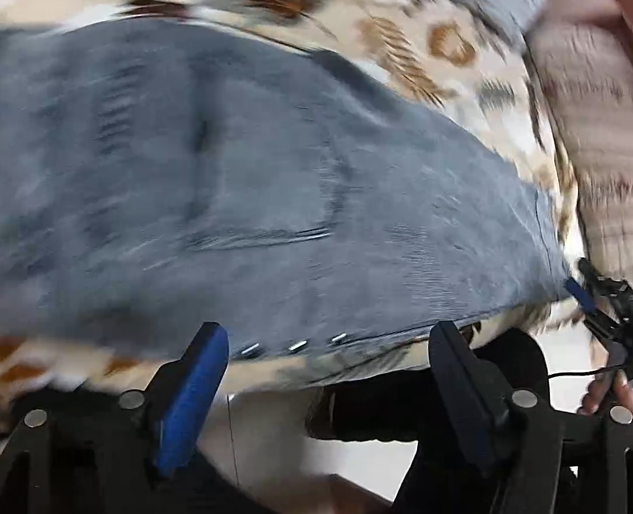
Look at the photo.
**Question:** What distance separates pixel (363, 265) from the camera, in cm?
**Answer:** Approx. 24.5 centimeters.

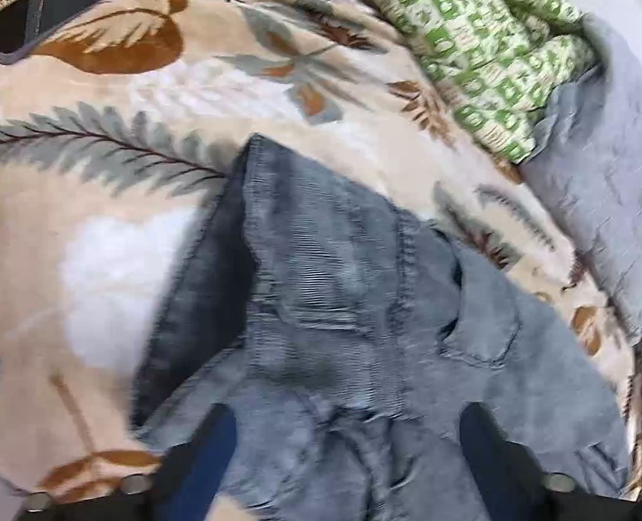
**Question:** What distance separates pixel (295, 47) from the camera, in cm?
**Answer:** Approx. 32.3 centimeters.

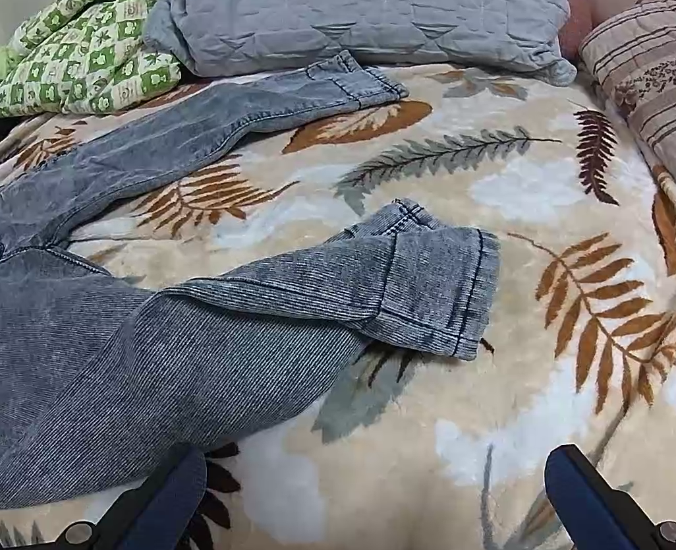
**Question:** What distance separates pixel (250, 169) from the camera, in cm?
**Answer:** Approx. 36.5 centimeters.

